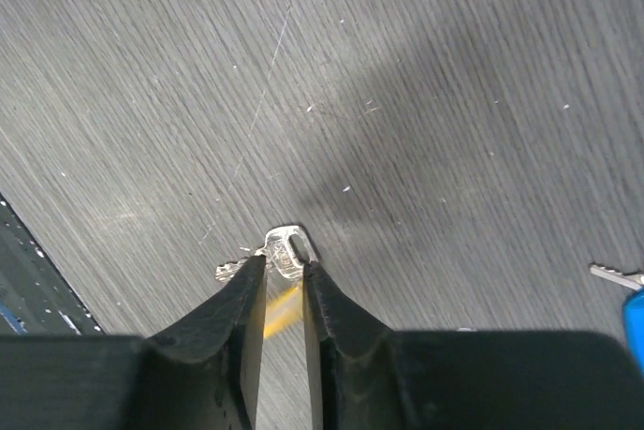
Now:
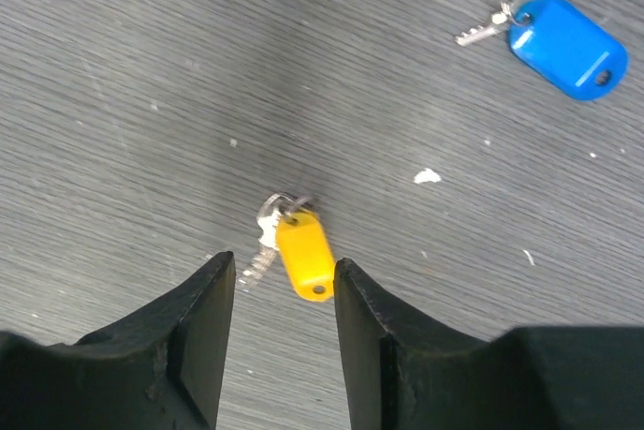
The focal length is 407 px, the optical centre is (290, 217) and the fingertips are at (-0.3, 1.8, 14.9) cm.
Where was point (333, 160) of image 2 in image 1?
[410, 264]
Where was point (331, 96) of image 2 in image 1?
[455, 222]
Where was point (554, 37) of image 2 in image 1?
out of view
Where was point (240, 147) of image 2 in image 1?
[348, 196]
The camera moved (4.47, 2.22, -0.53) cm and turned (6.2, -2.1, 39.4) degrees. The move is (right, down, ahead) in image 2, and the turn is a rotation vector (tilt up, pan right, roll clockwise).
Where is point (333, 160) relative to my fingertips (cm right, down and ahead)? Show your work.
Same point in image 1: (410, 264)
Lens distortion: small
Without the rotation = (410, 264) rotated by (-6.2, 2.1, -39.4) degrees = (443, 212)
Shift in x = 443 - 333 = 110 px
Pixels from centre = 443 - 290 = 153 px
Depth = (focal length * move right - pixels from centre * move ahead) / shift = (407 * 4.47 - 153 * (-0.53)) / 110 = (1819.29 - (-81.09)) / 110 = 1900.38 / 110 = 17.3 cm
Right of the camera = (x - centre x) * depth / focal length = (333 - 290) * 17.3 / 407 = 1.8 cm
Down from the camera = (y - centre y) * depth / focal length = (160 - 217) * 17.3 / 407 = -2.4 cm
Offset = (right, down, depth) - fingertips = (1.8, -2.4, 17.3) - (-0.3, 1.8, 14.9) = (2.1, -4.2, 2.4) cm
Would the fingertips close on that exact spot? no
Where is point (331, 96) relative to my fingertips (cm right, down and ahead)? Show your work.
Same point in image 1: (455, 222)
Lens distortion: small
Without the rotation = (455, 222) rotated by (-6.2, 2.1, -39.4) degrees = (450, 151)
Shift in x = 450 - 331 = 119 px
Pixels from centre = 450 - 290 = 160 px
Depth = (focal length * move right - pixels from centre * move ahead) / shift = (407 * 4.47 - 160 * (-0.53)) / 119 = (1819.29 - (-84.8)) / 119 = 1904.09 / 119 = 16.0 cm
Right of the camera = (x - centre x) * depth / focal length = (331 - 290) * 16.0 / 407 = 1.6 cm
Down from the camera = (y - centre y) * depth / focal length = (96 - 217) * 16.0 / 407 = -4.8 cm
Offset = (right, down, depth) - fingertips = (1.6, -4.8, 16.0) - (-0.3, 1.8, 14.9) = (1.9, -6.6, 1.1) cm
Would the fingertips close on that exact spot? no
